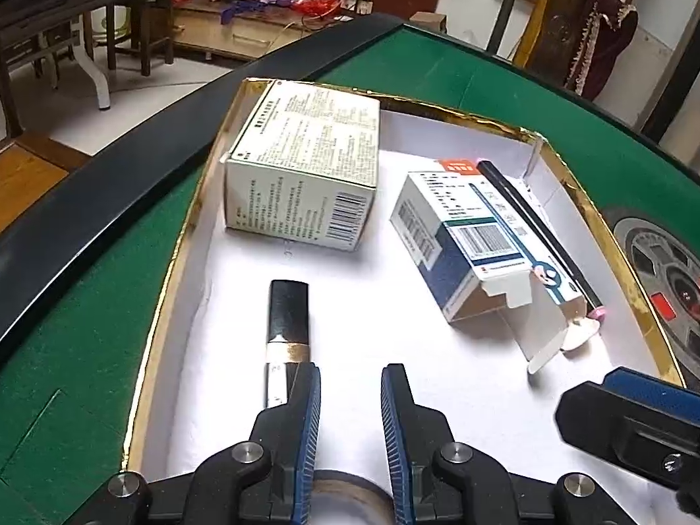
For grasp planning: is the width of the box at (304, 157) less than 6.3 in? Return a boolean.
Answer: True
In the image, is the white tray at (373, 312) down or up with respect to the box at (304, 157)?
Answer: down
